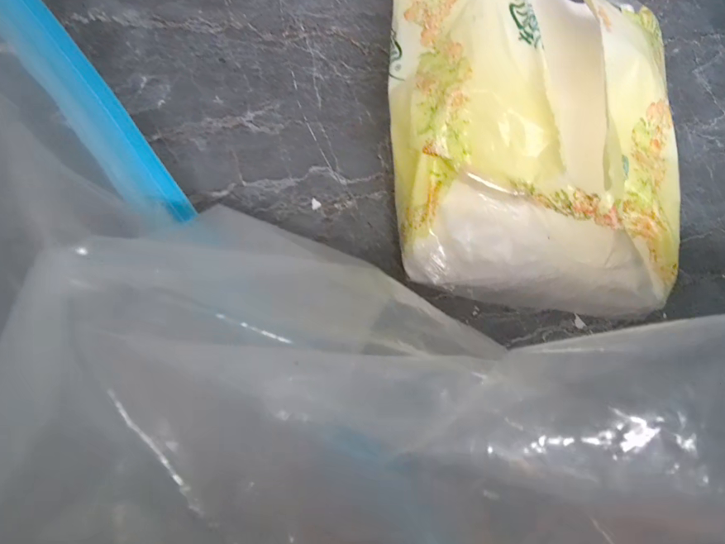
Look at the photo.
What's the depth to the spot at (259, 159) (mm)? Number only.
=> 182
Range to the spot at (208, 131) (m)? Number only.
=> 0.184
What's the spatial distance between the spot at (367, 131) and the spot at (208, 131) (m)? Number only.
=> 0.047
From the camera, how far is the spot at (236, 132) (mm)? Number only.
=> 185
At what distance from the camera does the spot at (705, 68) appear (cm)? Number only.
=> 23.1
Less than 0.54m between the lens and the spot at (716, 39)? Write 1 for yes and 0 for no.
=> 1
